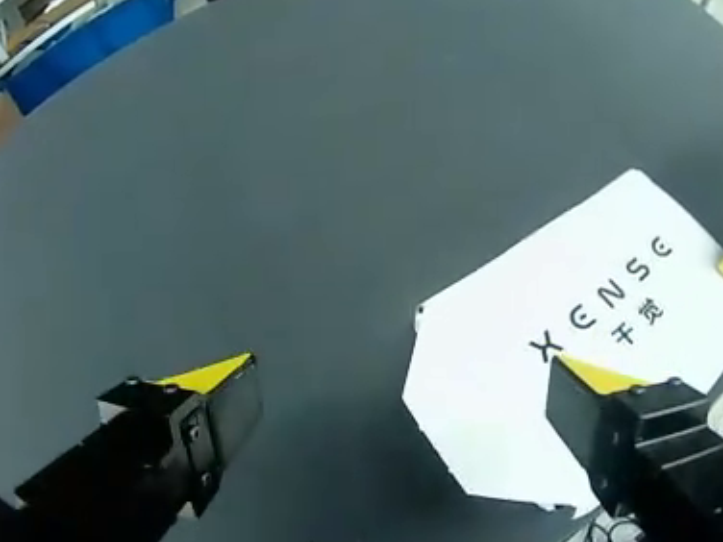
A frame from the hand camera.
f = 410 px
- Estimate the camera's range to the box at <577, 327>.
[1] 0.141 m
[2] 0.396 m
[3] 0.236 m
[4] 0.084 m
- 3
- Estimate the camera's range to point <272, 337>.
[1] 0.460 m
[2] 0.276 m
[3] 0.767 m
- 2
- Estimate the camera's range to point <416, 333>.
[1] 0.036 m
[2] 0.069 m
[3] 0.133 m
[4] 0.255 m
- 4
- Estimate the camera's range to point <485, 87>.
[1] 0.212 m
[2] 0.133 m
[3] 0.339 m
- 3
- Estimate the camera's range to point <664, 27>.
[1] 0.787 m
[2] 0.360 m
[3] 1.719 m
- 2
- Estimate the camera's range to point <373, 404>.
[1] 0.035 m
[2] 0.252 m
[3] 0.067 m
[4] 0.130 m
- 2
